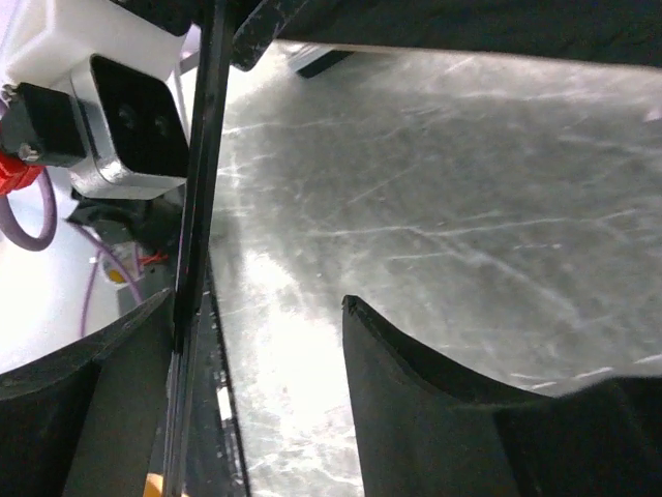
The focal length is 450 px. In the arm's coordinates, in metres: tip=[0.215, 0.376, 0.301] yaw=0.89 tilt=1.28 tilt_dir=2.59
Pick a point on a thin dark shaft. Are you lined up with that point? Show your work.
Thin dark shaft: at (216, 46)
Going straight down, the gripper lands at: (401, 380)
Gap right in the image ~ 0.006 m (measured in the arm's xy plane; from this camera angle, the point appears left of the landing spot)
Gap up in the image ~ 0.069 m
Image right, in the arm's axes = (cos(yaw), sin(yaw)) = (cos(0.89), sin(0.89)) = (0.629, 0.777)
Image up, in the arm's axes = (-sin(yaw), cos(yaw)) = (-0.777, 0.629)
Move = gap right * image right + gap up * image up = 0.006 * (0.629, 0.777) + 0.069 * (-0.777, 0.629) = (-0.050, 0.048) m
Target = tip + move = (0.215, 0.376) + (-0.050, 0.048) = (0.165, 0.424) m
Distance to move = sqrt((-0.050)**2 + 0.048**2) = 0.069 m
Lined up (within 0.02 m)? 0.069 >= 0.02, so no
